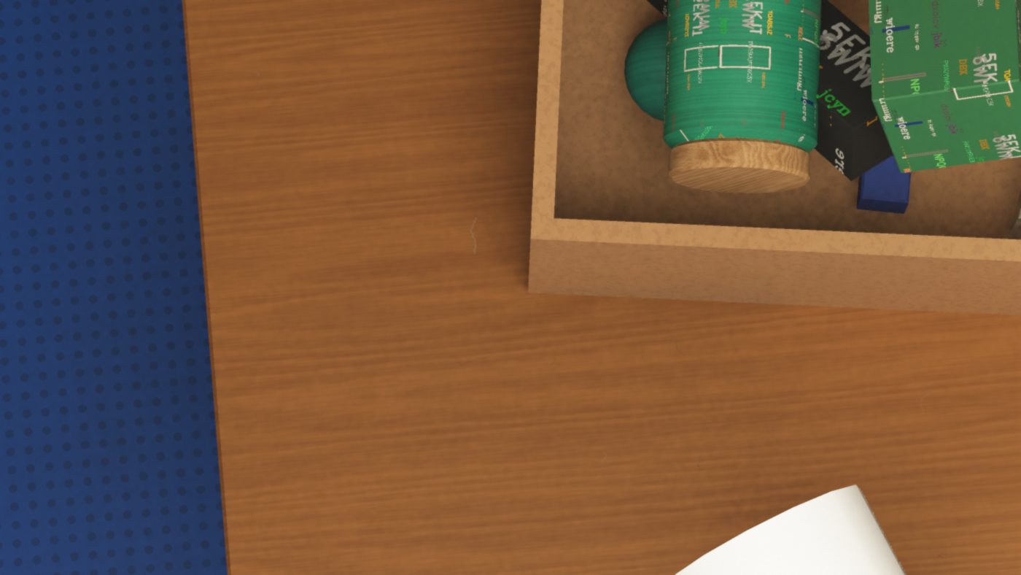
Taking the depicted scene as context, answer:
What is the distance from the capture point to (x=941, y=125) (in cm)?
191.3

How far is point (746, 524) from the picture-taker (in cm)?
205.7

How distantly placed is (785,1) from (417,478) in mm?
325

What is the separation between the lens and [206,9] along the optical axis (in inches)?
83.44

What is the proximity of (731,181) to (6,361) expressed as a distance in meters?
0.90

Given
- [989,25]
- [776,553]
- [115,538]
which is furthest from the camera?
[115,538]

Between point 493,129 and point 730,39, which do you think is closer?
point 730,39

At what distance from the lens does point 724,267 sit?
79.06 inches

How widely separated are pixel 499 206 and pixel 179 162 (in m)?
0.72

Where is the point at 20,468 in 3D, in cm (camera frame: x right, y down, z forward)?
(-34.3, 12.6, 272.1)

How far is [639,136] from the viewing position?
2.10 m

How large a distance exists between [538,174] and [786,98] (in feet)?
0.43

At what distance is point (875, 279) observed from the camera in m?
2.02

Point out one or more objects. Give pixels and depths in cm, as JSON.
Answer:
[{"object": "jar", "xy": [742, 93], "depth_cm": 194.5}]

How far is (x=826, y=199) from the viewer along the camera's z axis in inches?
82.45

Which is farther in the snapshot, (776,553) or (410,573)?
(410,573)

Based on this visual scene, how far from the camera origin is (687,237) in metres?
1.97

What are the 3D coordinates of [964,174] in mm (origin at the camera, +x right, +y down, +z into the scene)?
(245, -61, 2098)
